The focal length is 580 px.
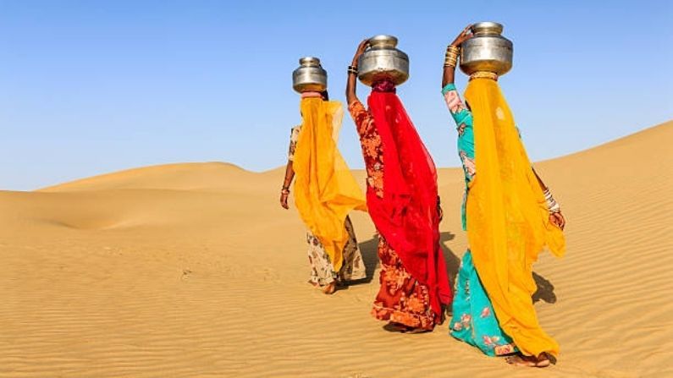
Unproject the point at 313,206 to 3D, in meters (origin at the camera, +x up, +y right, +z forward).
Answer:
(-0.22, -0.29, 7.25)

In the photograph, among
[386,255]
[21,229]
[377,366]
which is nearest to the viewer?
[377,366]

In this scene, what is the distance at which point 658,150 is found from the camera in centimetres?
1445

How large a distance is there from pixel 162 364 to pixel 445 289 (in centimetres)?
255

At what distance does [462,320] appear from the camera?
16.3ft

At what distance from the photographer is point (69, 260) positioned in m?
10.1

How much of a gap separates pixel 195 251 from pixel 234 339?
6921mm

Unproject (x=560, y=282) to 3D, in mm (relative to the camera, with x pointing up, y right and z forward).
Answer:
(-1140, 2721, 7023)

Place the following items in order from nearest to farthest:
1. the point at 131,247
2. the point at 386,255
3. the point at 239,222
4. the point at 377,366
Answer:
the point at 377,366
the point at 386,255
the point at 131,247
the point at 239,222

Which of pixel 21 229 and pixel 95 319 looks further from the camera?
pixel 21 229

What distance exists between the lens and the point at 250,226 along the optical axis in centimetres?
1645

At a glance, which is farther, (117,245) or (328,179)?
(117,245)

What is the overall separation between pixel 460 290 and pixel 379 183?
4.05ft

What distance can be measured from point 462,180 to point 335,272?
15849 mm

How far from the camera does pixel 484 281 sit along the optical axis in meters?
4.54

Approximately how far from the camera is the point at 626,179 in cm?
1217

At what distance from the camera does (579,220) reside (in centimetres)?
1021

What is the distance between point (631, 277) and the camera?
6.75 m

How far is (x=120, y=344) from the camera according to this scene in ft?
16.7

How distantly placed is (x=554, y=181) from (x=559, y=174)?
111 centimetres

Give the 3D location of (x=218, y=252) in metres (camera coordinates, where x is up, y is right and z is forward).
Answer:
(-1.32, -2.45, 12.03)

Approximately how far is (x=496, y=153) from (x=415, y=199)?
1.01m

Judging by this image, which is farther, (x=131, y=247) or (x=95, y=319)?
(x=131, y=247)
